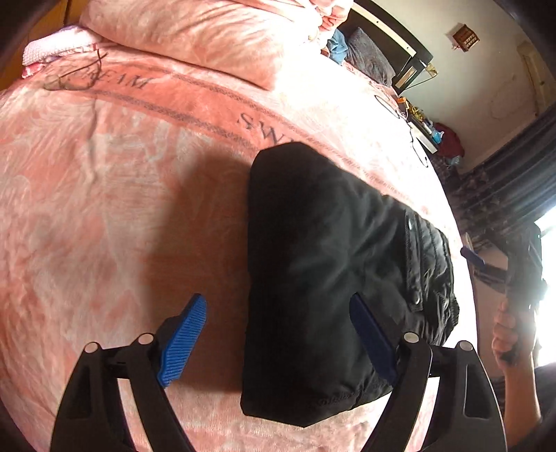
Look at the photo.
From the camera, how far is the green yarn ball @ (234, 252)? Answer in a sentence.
I don't see a green yarn ball.
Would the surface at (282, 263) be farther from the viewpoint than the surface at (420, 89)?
nope
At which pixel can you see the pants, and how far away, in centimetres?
(313, 264), 17.0 cm
